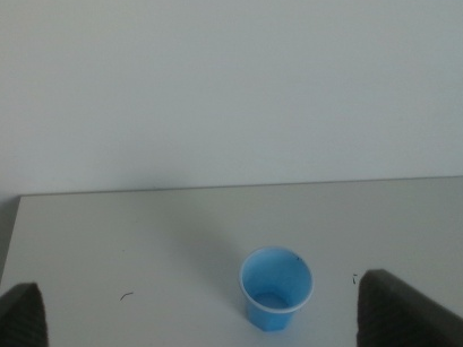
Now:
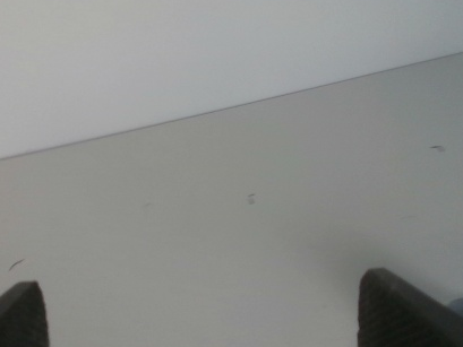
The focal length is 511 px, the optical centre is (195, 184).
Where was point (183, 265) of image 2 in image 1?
[279, 333]
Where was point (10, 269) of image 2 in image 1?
[122, 299]
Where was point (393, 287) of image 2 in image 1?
on the gripper
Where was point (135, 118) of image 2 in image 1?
[252, 177]
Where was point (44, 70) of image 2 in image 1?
[187, 128]
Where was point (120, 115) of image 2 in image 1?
[240, 173]
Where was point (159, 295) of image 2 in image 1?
out of view
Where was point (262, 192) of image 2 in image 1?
hidden
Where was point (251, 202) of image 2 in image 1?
hidden
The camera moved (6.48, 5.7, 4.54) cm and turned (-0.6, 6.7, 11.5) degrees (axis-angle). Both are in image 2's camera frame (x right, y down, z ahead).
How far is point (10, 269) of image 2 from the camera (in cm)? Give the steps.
Same point in image 1: (122, 299)
Lens distortion: small
Without the rotation = (122, 299) rotated by (0.6, -6.7, -11.5) degrees = (85, 314)
Parallax in x = 85 - 10 = 75 px
Pixels from centre = 85 - 195 = -110 px
Depth = (focal length * move right - pixels from centre * move ahead) / parallax = (511 * 6.48 - (-110) * 4.54) / 75 = (3311.28 - (-499.4)) / 75 = 3810.68 / 75 = 50.8 cm
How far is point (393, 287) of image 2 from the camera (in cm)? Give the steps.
Same point in image 1: it moves with the camera, so can't triangulate
Depth by eye: about 10.3 cm
